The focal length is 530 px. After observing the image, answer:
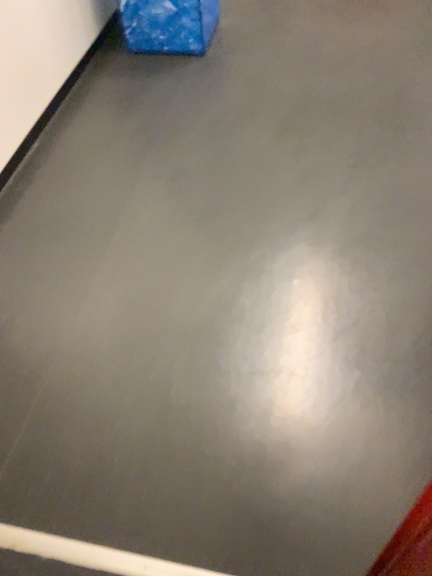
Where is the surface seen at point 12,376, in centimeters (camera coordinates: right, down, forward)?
(-54, 23, 142)

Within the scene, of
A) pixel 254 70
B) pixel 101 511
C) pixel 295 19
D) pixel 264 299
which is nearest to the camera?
pixel 101 511

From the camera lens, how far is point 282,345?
142cm

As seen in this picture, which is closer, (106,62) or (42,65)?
(42,65)

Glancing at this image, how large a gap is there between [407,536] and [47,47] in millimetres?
1996

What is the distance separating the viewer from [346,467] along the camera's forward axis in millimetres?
1207

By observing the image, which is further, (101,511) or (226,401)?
(226,401)

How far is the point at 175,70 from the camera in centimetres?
234

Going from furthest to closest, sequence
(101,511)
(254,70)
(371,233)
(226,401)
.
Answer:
(254,70) > (371,233) > (226,401) > (101,511)

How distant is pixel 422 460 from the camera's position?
121cm

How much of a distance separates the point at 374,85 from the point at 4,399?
1.80 m

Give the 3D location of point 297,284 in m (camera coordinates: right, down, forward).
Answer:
(0.24, -0.01, 1.54)

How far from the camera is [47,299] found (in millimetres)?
1572

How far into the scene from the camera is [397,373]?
4.42 feet

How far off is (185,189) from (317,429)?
945 millimetres

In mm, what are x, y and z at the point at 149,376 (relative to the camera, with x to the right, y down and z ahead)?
(-171, 227, 1385)

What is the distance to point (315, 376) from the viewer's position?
136cm

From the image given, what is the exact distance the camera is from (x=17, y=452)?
4.21 ft

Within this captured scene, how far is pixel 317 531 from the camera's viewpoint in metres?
1.13

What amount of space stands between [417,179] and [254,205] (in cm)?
56

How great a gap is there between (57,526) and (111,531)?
12cm

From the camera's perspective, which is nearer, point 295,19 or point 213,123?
point 213,123

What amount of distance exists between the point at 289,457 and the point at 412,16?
222cm
